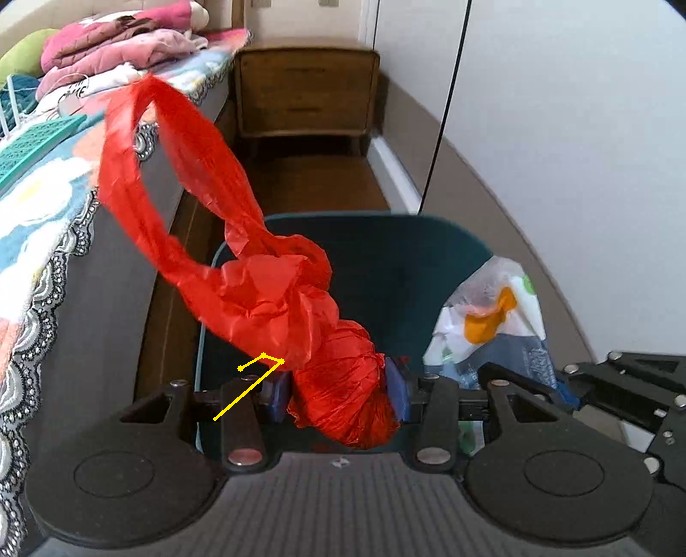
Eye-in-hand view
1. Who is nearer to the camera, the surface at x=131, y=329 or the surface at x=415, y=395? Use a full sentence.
Comparing how far the surface at x=131, y=329 and the surface at x=415, y=395 are from the camera, the nearer is the surface at x=415, y=395.
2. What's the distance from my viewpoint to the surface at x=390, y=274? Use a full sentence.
The camera sees the surface at x=390, y=274 at a depth of 0.306 m.
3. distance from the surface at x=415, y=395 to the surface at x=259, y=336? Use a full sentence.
The actual distance between the surface at x=415, y=395 and the surface at x=259, y=336 is close to 0.051 m.
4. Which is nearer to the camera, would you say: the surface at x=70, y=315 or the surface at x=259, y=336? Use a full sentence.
The nearer to the camera, of the surface at x=70, y=315 and the surface at x=259, y=336, is the surface at x=259, y=336.
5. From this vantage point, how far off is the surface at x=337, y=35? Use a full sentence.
The camera sees the surface at x=337, y=35 at a depth of 1.069 m.
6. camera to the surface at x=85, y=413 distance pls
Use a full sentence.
The z-distance from the camera to the surface at x=85, y=413 is 0.188 m.
